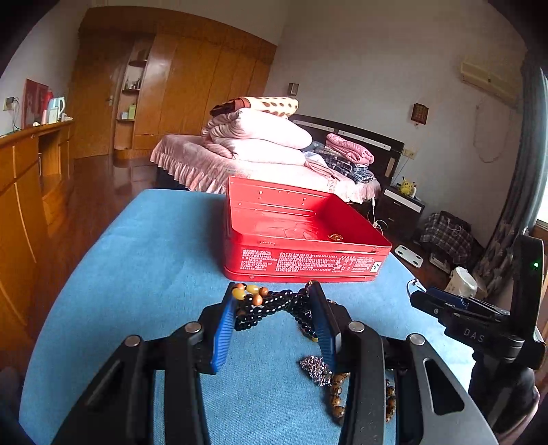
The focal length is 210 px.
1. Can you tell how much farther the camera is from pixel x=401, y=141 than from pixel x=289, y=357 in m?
1.87 m
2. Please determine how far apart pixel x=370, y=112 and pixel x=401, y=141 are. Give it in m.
0.57 m
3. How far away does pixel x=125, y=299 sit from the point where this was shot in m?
0.18 m
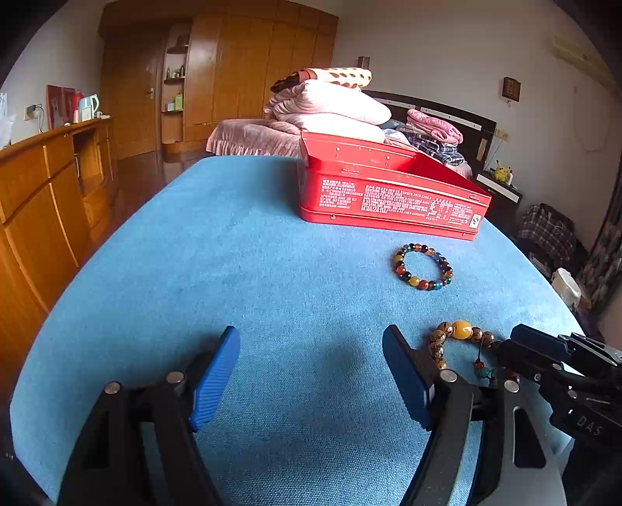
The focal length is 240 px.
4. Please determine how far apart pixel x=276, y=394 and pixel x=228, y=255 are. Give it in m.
0.12 m
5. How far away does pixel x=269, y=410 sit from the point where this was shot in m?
0.10 m
